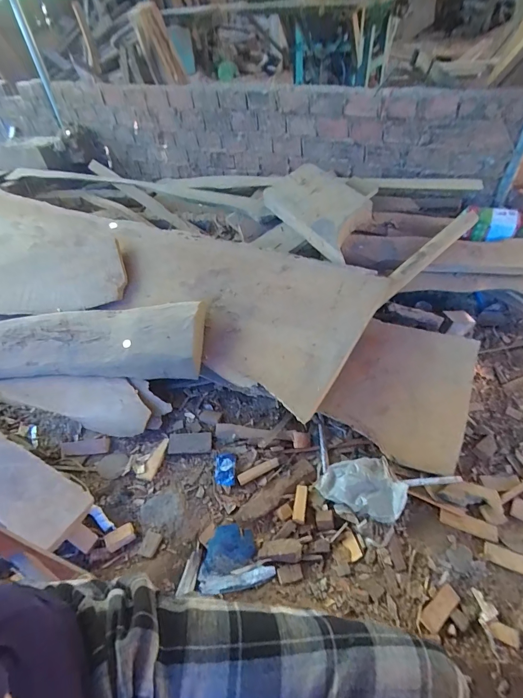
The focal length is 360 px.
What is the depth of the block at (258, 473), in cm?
112.9
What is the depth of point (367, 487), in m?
1.025
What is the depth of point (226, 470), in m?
1.138
